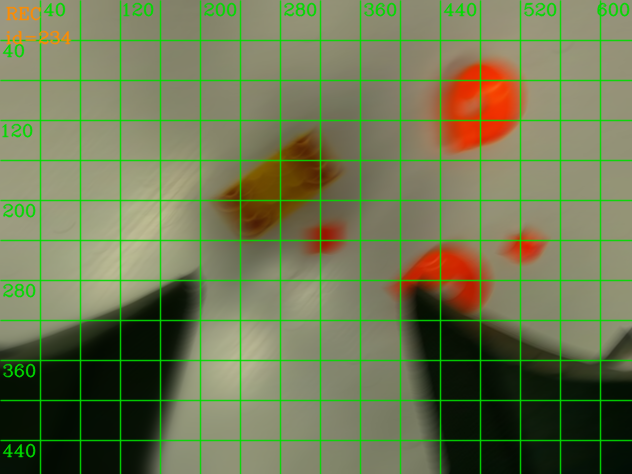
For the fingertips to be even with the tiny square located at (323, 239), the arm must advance 7.1 cm.
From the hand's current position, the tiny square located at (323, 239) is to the right.
